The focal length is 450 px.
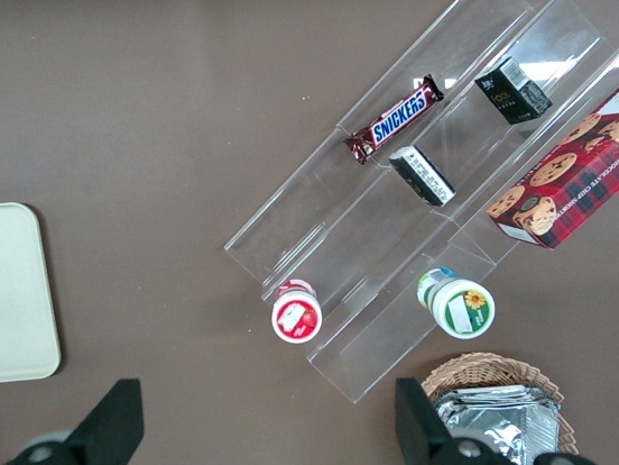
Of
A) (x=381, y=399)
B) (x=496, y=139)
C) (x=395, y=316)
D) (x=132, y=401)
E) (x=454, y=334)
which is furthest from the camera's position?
(x=381, y=399)

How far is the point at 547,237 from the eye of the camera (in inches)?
15.30

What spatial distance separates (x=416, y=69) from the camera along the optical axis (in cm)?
59.5

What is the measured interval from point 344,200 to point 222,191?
0.17 meters

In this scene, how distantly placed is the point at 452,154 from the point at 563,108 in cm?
13.5

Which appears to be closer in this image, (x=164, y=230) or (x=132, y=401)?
(x=132, y=401)

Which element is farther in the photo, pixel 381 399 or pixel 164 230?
pixel 381 399

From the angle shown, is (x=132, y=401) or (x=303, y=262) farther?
(x=303, y=262)

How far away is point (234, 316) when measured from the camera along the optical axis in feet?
2.07

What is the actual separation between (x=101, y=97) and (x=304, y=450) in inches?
22.65

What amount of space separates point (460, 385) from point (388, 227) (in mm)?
245

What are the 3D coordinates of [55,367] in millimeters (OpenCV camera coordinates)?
(-360, 192, 628)

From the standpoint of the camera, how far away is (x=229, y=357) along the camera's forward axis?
2.094 ft

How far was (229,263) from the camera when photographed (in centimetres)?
62.4

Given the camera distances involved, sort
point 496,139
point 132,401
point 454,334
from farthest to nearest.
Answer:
point 496,139 → point 454,334 → point 132,401

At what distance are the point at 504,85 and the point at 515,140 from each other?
0.484 feet

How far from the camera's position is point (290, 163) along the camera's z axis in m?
0.61

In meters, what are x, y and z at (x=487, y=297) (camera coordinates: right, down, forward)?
(0.150, 0.054, 0.380)

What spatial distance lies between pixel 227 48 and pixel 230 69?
0.085 feet

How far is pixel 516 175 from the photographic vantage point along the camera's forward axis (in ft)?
1.77

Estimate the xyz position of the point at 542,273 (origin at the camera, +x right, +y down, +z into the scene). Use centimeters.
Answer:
(32.8, 5.8, 64.0)

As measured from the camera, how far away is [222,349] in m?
0.64

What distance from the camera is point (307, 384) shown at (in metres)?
0.65
